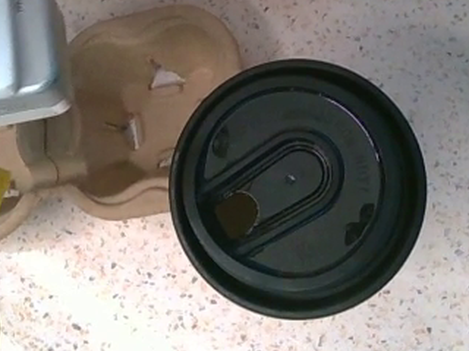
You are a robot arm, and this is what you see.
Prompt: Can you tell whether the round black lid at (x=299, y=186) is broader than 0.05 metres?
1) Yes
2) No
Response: 1) Yes

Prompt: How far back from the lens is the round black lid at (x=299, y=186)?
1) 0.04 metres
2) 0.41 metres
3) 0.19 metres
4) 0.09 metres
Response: 3) 0.19 metres

